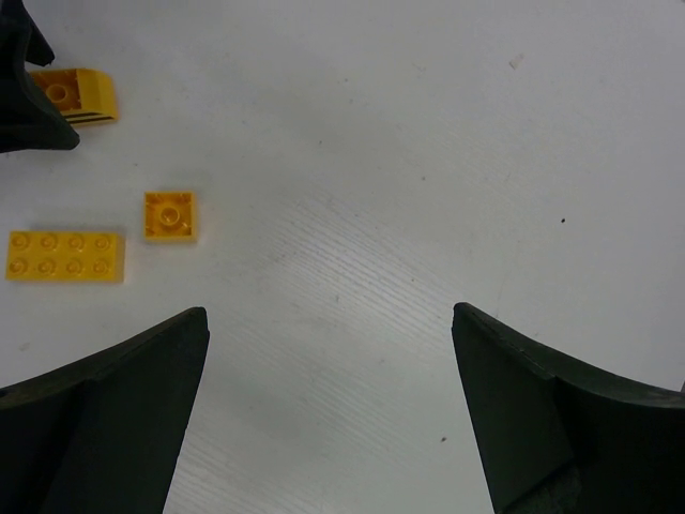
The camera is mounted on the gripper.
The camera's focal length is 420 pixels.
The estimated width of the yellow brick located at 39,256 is 31 millimeters.
